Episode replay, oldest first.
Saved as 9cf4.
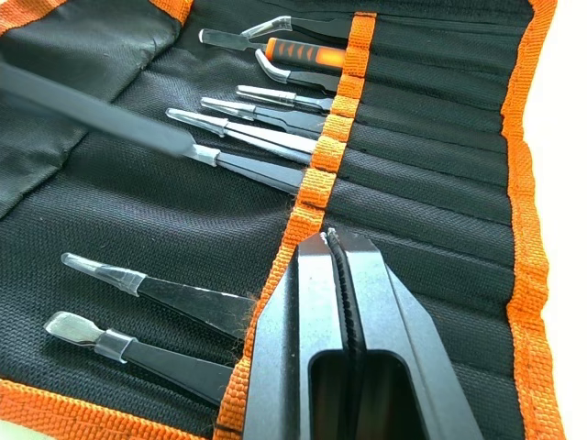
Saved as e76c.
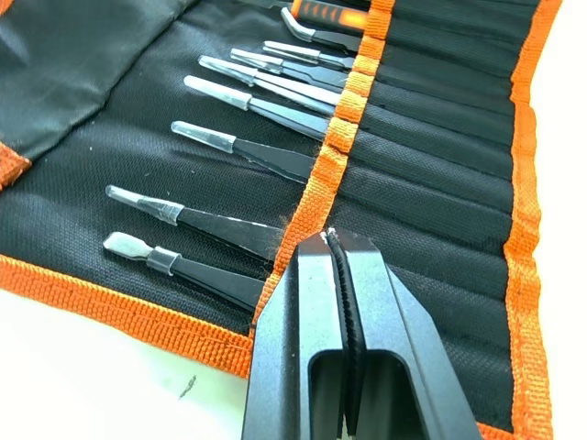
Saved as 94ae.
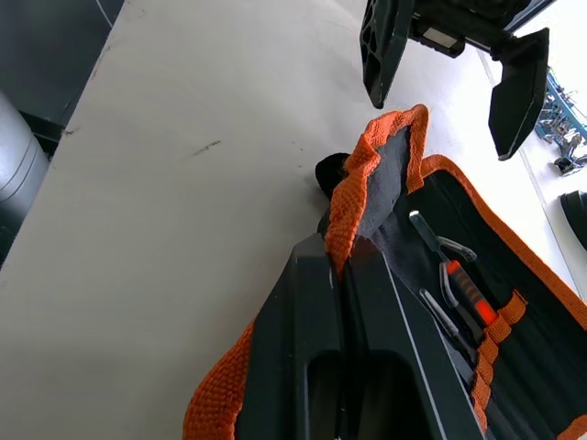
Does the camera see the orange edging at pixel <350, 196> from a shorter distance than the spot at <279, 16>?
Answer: yes
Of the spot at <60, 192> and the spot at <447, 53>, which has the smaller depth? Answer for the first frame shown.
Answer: spot at <60, 192>
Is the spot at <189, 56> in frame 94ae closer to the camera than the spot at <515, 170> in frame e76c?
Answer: no
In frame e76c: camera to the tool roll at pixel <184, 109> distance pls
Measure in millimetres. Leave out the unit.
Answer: 134
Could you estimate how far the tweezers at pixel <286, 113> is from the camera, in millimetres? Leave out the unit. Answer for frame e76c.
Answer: 133
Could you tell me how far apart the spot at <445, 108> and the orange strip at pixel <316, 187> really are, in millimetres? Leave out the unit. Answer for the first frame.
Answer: 69
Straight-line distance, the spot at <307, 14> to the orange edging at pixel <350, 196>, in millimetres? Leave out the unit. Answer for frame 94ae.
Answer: 174
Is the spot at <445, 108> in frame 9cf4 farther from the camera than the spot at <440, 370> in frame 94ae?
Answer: yes
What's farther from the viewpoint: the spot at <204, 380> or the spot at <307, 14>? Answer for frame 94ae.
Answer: spot at <307, 14>
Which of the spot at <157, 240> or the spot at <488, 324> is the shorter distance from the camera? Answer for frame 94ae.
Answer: spot at <157, 240>
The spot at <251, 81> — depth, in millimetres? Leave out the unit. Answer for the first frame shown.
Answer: 153
